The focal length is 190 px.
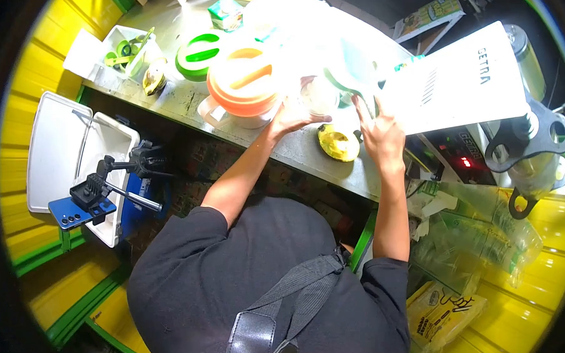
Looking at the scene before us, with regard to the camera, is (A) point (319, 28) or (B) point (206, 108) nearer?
(B) point (206, 108)

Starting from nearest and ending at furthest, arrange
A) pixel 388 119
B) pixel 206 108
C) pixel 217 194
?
1. pixel 388 119
2. pixel 206 108
3. pixel 217 194

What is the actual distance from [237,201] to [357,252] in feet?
1.516

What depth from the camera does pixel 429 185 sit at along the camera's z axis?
18.72 inches

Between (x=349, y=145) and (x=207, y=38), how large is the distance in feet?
1.475

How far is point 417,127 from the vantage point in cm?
28.2

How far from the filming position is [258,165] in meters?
0.407

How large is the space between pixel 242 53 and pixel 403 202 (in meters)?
0.385

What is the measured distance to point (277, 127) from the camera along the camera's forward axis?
0.392 m

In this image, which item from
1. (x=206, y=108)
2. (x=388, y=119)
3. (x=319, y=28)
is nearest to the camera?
(x=388, y=119)

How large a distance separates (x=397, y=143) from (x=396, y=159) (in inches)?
1.11

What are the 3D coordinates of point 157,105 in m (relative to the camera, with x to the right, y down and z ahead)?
(-0.373, -0.206, 0.455)

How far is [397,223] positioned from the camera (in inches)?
11.93

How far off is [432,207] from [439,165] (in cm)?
12.2

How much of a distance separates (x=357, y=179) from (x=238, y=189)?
0.343 m

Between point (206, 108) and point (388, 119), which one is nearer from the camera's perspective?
point (388, 119)

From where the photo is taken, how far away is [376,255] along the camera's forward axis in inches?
13.90

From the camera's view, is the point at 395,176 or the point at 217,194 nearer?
the point at 395,176

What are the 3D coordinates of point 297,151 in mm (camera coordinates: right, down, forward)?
(40, -68, 515)

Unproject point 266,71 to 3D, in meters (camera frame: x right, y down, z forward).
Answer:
(-0.028, -0.172, 0.283)

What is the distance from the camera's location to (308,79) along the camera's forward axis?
0.382 metres

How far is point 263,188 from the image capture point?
1441 mm

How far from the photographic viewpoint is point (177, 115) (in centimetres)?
46.9
